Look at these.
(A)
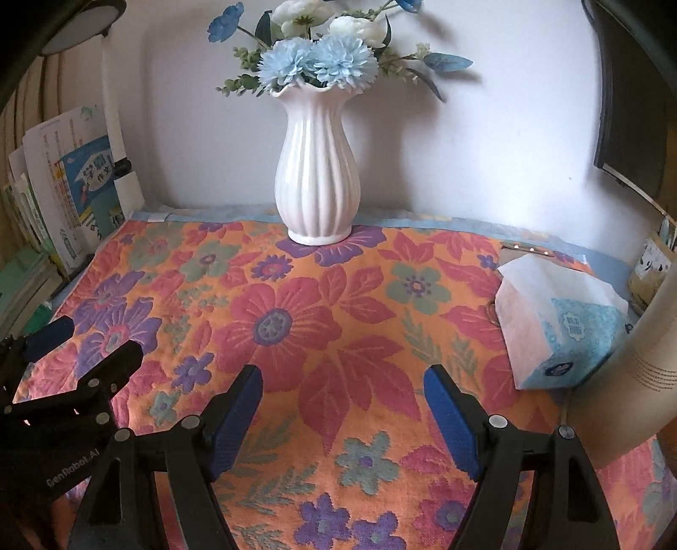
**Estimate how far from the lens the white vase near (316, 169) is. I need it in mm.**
221 mm

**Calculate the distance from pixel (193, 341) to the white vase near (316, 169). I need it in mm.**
186 mm

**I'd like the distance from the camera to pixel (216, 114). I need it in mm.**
288 mm

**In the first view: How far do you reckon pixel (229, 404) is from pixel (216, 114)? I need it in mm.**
409 mm

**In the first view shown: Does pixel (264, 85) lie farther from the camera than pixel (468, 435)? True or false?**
true

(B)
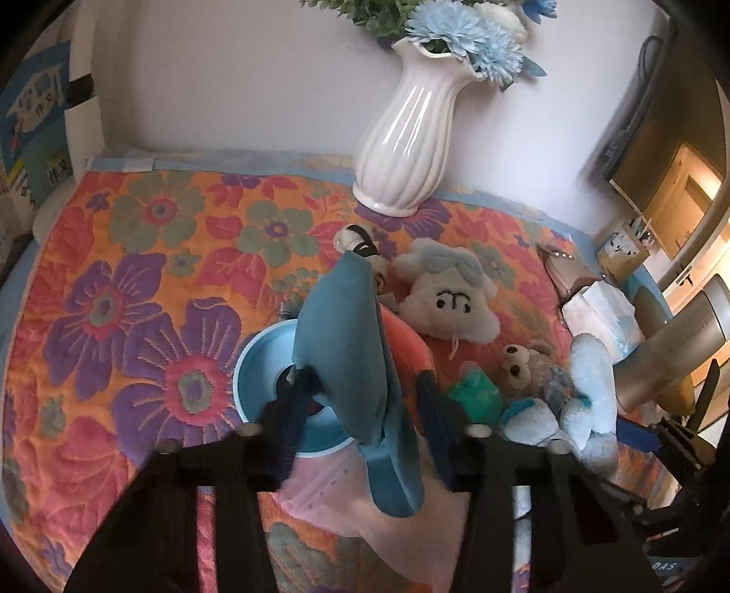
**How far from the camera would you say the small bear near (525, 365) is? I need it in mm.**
163 mm

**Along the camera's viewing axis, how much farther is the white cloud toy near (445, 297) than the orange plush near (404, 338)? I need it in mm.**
47 mm

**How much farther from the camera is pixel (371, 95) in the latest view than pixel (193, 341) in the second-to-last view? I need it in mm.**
83 mm

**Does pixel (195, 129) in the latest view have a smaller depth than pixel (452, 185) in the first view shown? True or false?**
true

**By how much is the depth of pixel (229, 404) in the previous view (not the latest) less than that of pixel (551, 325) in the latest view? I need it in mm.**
171 mm

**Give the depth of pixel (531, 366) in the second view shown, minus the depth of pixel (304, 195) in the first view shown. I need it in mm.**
-72 mm

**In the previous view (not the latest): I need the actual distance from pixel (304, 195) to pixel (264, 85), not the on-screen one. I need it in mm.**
121 mm

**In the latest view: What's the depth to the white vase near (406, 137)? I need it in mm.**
205 mm

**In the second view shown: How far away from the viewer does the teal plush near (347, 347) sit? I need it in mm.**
97 mm

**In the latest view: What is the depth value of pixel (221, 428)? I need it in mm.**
122 mm

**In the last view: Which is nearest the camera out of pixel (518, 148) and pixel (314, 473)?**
pixel (314, 473)

